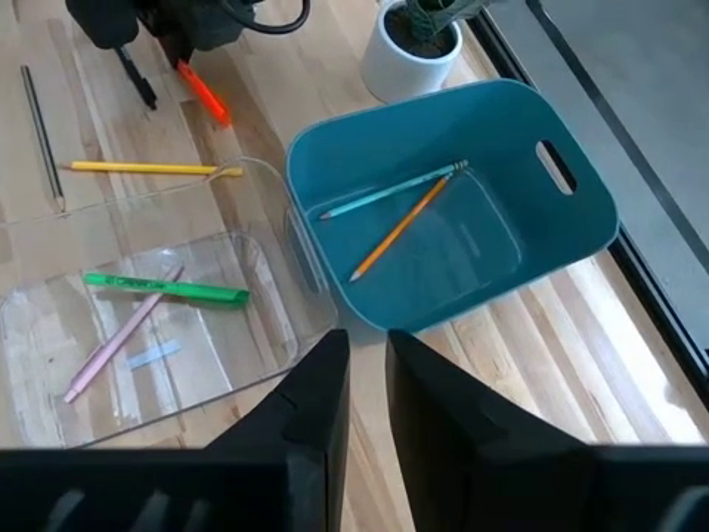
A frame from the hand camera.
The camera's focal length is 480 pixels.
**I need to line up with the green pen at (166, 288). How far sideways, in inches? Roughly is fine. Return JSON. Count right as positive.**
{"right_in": -6}

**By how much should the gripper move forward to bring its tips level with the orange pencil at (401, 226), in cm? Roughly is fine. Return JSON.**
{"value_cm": 39}

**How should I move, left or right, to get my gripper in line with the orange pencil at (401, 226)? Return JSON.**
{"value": "right"}

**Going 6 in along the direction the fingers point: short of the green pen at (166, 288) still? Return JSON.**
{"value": true}

